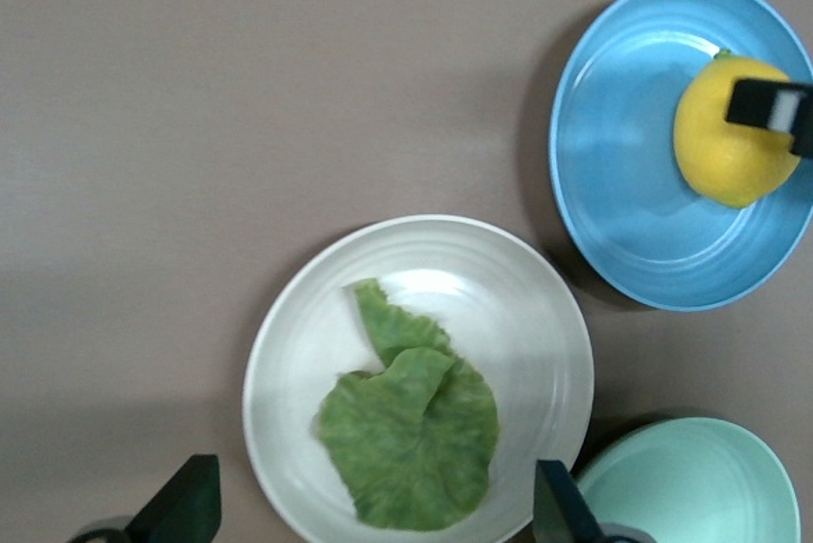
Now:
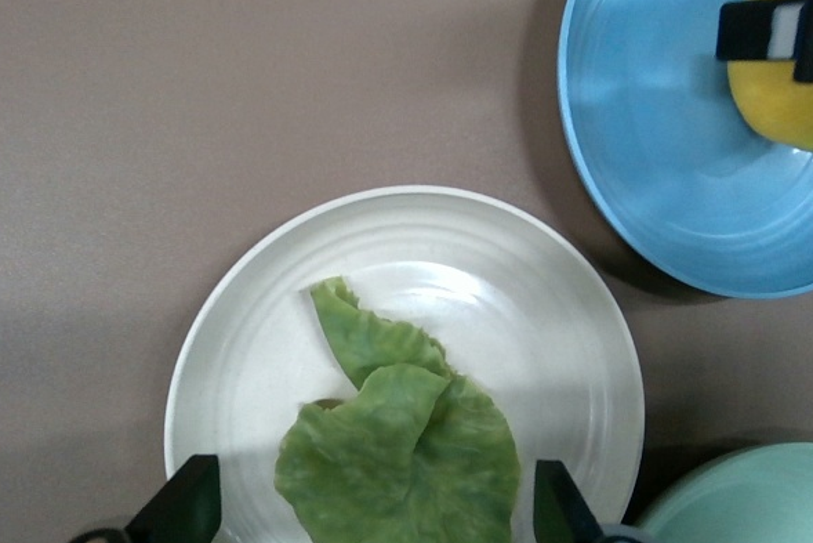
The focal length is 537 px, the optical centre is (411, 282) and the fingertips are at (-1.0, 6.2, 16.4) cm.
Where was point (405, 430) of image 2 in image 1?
[419, 397]
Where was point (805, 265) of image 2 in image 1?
[718, 287]
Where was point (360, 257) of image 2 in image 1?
[391, 263]
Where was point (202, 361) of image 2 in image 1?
[270, 340]
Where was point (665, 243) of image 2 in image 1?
[617, 265]
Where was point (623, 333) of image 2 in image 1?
[582, 332]
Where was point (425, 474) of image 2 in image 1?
[430, 430]
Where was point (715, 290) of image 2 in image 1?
[651, 303]
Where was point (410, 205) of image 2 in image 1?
[432, 228]
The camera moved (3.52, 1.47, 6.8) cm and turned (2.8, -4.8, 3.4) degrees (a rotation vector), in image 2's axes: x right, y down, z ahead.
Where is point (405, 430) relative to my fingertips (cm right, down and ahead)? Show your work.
Match in image 1: (419, 397)
Lens distortion: small
Without the rotation = (419, 397) rotated by (-2.8, 4.8, -3.4) degrees = (472, 423)
Disparity in x = 472 - 405 = 67 px
Pixels from centre = 472 - 411 = 61 px
Depth = (focal length * move right - pixels from centre * move ahead) / disparity = (537 * 3.52 - 61 * 6.8) / 67 = (1890.24 - 414.8) / 67 = 1475.44 / 67 = 22.0 cm
Right of the camera = (x - centre x) * depth / focal length = (405 - 411) * 22.0 / 537 = -0.2 cm
Down from the camera = (y - centre y) * depth / focal length = (430 - 282) * 22.0 / 537 = 6.1 cm
Offset = (right, down, depth) - fingertips = (-0.2, 6.1, 22.0) - (-1.0, 6.2, 16.4) = (0.8, -0.1, 5.6) cm
Would closing now pinch that exact spot? no
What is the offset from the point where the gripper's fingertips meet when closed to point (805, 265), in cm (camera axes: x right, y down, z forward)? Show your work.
Match in image 1: (718, 287)
Lens distortion: small
Without the rotation = (718, 287) rotated by (-2.8, 4.8, -3.4) degrees = (782, 294)
Disparity in y = 294 - 265 = 29 px
Pixels from centre = 294 - 282 = 12 px
Depth = (focal length * move down - pixels from centre * move ahead) / disparity = (537 * 1.47 - 12 * 6.8) / 29 = (789.39 - 81.6) / 29 = 707.79 / 29 = 24.4 cm
Right of the camera ≈ 18.1 cm
Down from the camera ≈ -0.7 cm
Offset = (right, down, depth) - fingertips = (18.1, -0.7, 24.4) - (-1.0, 6.2, 16.4) = (19.1, -6.9, 8.0) cm
Would closing now pinch that exact spot? no
